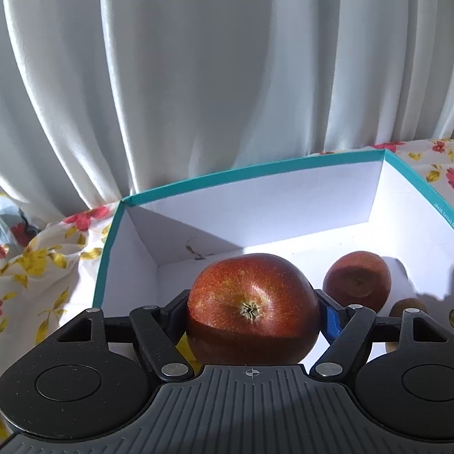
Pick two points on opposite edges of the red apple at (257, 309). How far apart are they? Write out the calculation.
Actual size ≈ 5.7 cm
Endpoints: (187, 309), (318, 309)
Size in the image = 318 − 187 = 131 px
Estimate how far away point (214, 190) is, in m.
0.251
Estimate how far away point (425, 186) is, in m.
0.203
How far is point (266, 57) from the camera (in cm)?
32.5
